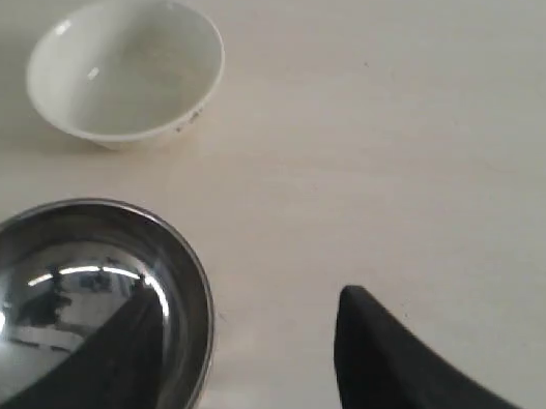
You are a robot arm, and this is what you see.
Point <65, 59> is less than 30 in from camera, true? (yes/no)
=> yes
Can you tell how far point <470, 112> is from the camera?
=> 14.9 in
Camera distance of point <467, 215>?
=> 13.3 in
Please identify which of point <471, 250> and point <431, 57> is nearest the camera.
=> point <471, 250>
What's the depth of point <126, 115> in this frame?
=> 14.7 in
